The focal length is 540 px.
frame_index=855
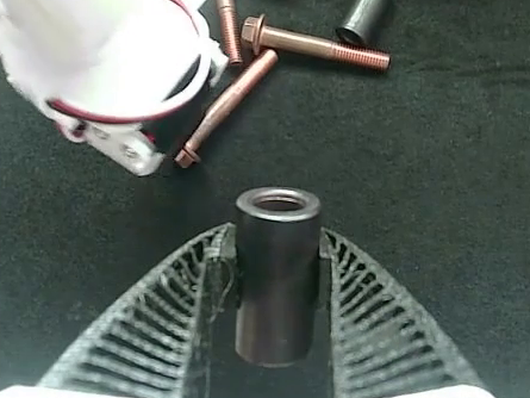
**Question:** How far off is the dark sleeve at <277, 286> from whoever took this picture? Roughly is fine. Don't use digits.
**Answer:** Twelve centimetres

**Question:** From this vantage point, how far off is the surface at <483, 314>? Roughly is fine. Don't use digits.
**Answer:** Twenty-four centimetres

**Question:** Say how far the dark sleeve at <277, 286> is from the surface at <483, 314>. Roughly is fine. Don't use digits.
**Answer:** Sixteen centimetres

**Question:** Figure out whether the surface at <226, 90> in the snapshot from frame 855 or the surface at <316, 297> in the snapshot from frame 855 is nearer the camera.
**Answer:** The surface at <316, 297> in the snapshot from frame 855

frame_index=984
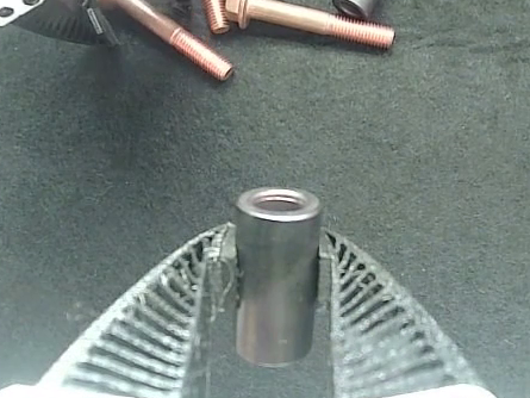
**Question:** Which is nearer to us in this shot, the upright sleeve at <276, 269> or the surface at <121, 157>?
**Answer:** The upright sleeve at <276, 269>

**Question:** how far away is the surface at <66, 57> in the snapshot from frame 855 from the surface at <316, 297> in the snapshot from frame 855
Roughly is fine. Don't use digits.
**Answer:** Nine centimetres

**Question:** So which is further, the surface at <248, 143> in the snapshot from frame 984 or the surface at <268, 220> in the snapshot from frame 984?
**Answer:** The surface at <248, 143> in the snapshot from frame 984

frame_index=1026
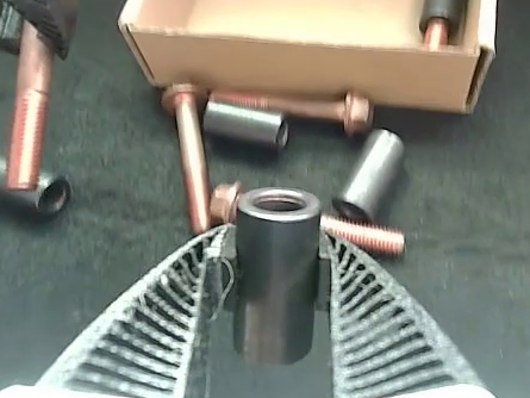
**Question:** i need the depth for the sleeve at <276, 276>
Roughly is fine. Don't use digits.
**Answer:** Twelve centimetres

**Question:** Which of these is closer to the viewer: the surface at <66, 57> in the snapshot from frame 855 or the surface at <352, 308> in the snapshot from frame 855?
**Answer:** The surface at <352, 308> in the snapshot from frame 855

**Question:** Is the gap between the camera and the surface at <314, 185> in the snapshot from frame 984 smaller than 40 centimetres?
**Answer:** Yes

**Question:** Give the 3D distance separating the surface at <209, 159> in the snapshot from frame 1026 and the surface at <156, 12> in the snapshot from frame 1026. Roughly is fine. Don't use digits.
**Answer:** Seven centimetres

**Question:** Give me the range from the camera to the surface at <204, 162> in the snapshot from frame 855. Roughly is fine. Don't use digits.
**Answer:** Twenty-eight centimetres

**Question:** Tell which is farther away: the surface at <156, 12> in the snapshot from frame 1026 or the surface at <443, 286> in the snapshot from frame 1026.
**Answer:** The surface at <156, 12> in the snapshot from frame 1026

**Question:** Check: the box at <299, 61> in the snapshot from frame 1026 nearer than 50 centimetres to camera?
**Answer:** Yes

